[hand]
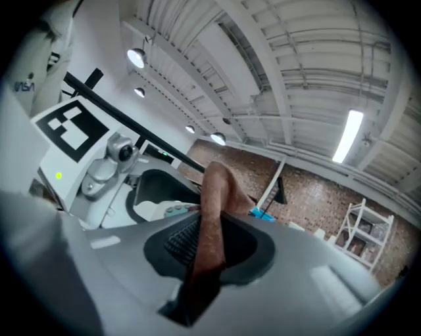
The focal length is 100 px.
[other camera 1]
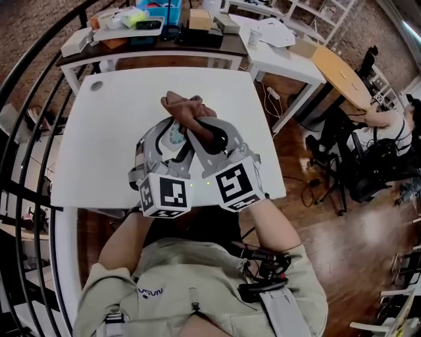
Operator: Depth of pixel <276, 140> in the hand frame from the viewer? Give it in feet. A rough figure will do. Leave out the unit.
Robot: 9
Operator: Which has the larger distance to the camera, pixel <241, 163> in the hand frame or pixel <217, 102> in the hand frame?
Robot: pixel <241, 163> in the hand frame
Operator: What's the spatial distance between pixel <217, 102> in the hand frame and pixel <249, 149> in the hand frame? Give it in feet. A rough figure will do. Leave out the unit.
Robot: 7
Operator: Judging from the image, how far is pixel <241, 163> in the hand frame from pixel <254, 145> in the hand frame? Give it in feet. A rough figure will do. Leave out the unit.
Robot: 3
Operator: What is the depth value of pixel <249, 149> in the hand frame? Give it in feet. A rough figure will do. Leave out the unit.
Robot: 12
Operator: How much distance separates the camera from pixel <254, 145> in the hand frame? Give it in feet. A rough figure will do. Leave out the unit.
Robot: 12
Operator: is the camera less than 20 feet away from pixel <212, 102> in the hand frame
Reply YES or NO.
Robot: YES
